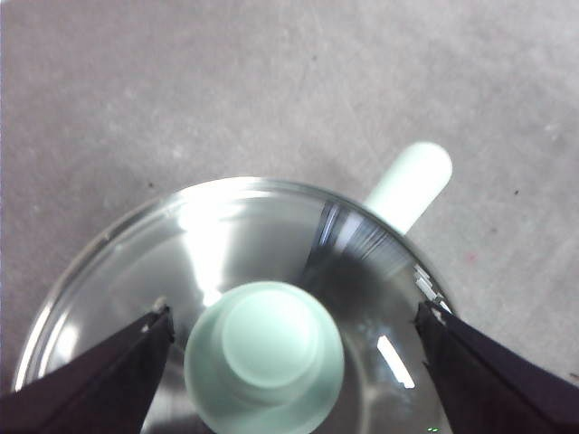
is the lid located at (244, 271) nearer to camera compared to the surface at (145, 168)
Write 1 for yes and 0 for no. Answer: 1
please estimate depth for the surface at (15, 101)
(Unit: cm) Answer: Around 37.0 cm.
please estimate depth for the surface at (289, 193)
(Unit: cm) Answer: Around 19.0 cm.
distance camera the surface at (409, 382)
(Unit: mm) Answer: Around 176 mm.
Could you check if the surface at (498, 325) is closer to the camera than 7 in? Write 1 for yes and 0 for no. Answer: 0
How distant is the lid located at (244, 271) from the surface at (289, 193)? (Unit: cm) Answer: Around 4.5 cm.
